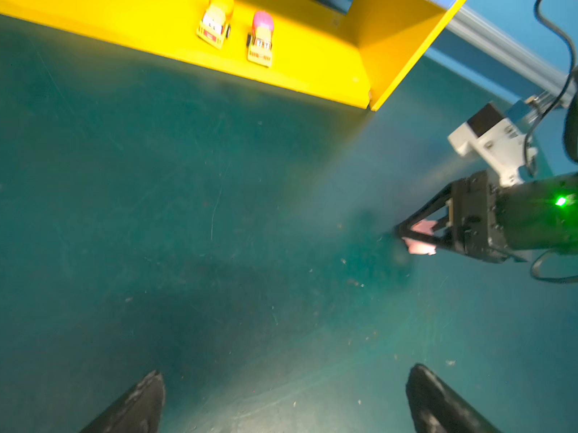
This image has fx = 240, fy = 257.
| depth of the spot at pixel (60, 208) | 18.0 cm. |
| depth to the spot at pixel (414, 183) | 36.2 cm. |
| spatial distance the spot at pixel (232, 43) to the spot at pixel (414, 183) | 29.9 cm. |
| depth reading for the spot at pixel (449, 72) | 58.6 cm. |
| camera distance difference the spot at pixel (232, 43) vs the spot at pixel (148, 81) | 5.4 cm. |
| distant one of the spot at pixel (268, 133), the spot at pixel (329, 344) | The spot at pixel (268, 133). |
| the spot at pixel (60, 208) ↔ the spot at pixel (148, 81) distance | 14.6 cm. |
